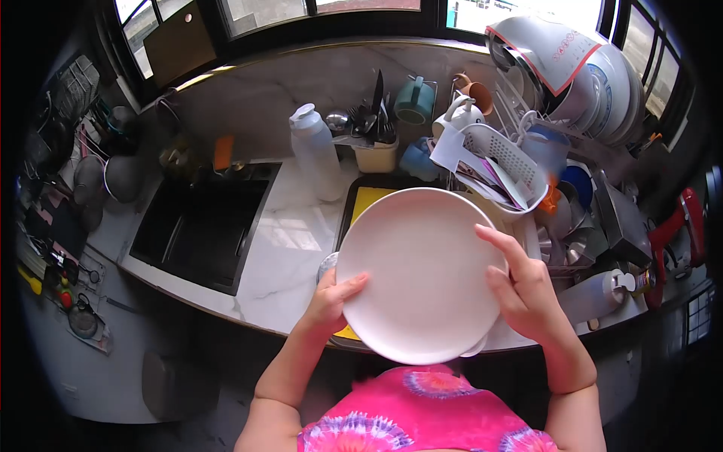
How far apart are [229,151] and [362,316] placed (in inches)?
27.76

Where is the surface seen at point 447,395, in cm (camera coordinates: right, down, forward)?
(11.6, 25.0, 26.0)

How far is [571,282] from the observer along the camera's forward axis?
410 mm

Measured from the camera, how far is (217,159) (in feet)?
2.176

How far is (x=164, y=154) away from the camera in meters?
0.669

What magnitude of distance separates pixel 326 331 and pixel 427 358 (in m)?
0.136

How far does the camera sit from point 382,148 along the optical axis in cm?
55.4

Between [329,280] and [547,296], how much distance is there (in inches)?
9.82

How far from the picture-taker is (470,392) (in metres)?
0.255

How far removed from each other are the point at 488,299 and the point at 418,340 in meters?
0.087

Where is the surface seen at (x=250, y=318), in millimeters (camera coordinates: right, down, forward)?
(-294, 227, 487)

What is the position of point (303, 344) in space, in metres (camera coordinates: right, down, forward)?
(-0.087, 0.157, 0.269)

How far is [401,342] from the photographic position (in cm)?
23.4

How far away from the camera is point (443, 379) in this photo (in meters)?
0.317

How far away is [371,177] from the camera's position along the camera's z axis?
2.178 feet

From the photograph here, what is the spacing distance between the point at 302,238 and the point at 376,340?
0.392 meters

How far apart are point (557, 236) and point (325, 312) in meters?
0.445

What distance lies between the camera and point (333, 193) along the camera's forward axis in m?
0.605
